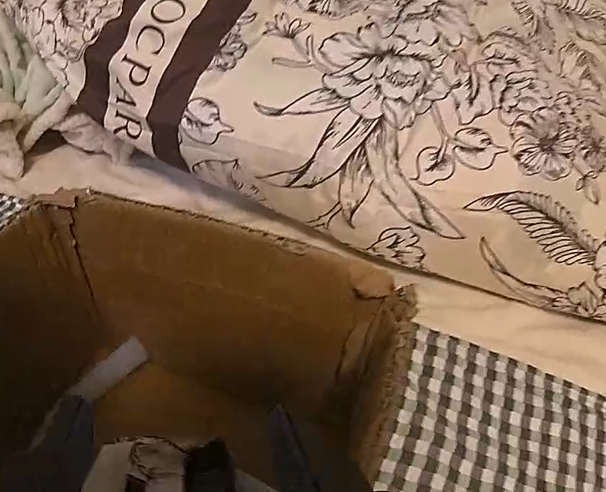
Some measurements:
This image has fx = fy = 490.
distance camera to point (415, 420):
13.0 inches
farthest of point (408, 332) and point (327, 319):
point (327, 319)
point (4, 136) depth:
20.4 inches
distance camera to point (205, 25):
16.2 inches
